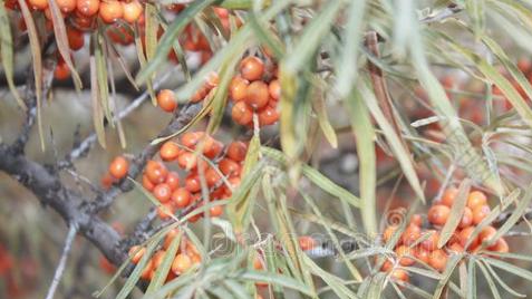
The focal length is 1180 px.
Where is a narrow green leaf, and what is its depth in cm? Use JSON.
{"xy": [365, 161], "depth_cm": 34.5}
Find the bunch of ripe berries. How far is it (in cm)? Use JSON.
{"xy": [192, 166], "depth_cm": 45.1}
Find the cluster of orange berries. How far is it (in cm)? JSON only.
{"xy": [429, 237], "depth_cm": 45.8}
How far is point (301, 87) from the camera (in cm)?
35.1
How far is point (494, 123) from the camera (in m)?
0.473
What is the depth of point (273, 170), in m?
0.399
